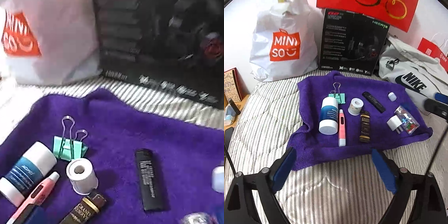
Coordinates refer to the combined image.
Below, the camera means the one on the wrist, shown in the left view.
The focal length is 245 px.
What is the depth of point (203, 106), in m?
0.366
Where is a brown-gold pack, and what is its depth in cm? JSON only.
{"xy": [76, 222], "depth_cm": 22.9}
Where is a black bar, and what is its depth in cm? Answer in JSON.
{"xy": [149, 180], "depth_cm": 26.0}
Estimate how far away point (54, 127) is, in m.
0.326
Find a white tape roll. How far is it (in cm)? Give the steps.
Location: (82, 174)
Opposite edges: (74, 160), (90, 192)
Span in the image = √((90 - 74)² + (192 - 160)²) = 36 px
Actual span ≈ 3.9 cm
Distance from the camera = focal length × actual span / span in the image = 245 × 3.9 / 36 = 26.5 cm
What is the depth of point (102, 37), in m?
0.356
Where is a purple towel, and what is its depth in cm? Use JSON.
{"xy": [108, 123], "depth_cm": 31.8}
